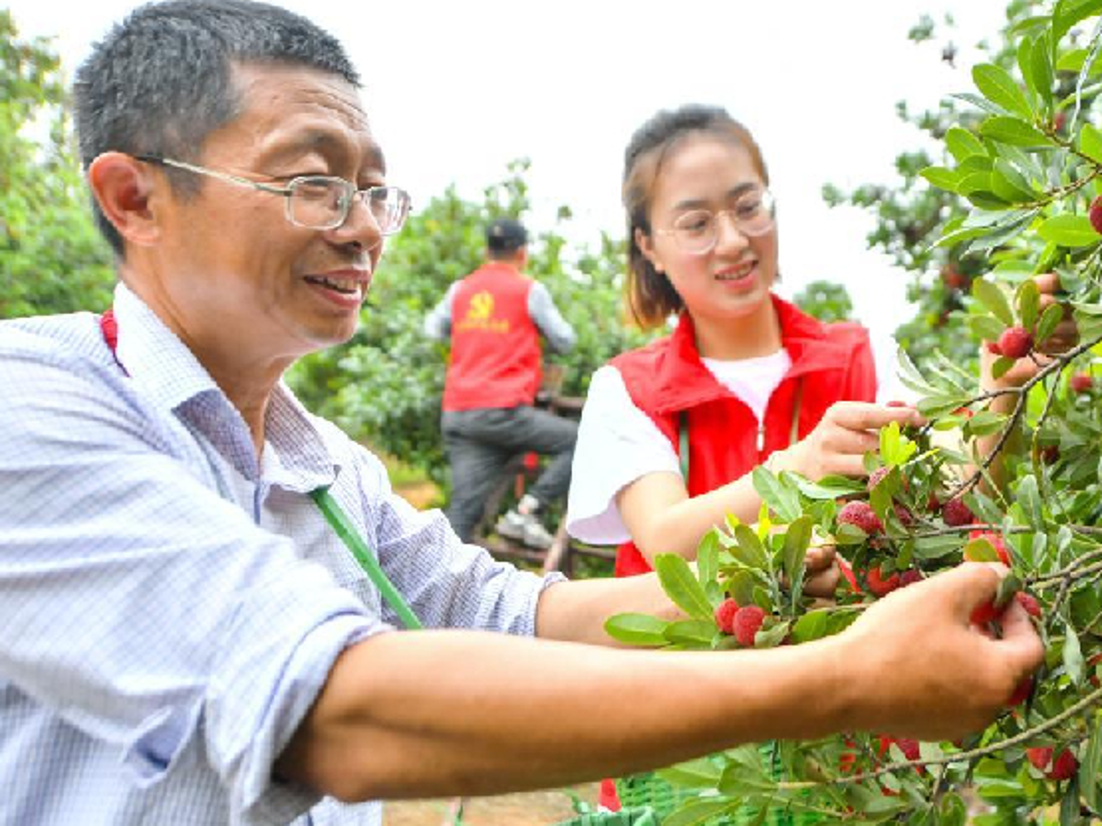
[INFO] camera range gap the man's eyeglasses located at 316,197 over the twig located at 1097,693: 20.0 cm
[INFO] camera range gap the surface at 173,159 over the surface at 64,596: 20.3 cm
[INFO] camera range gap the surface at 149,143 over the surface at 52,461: 19.2 cm
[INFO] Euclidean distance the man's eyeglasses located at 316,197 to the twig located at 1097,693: 58.5 cm
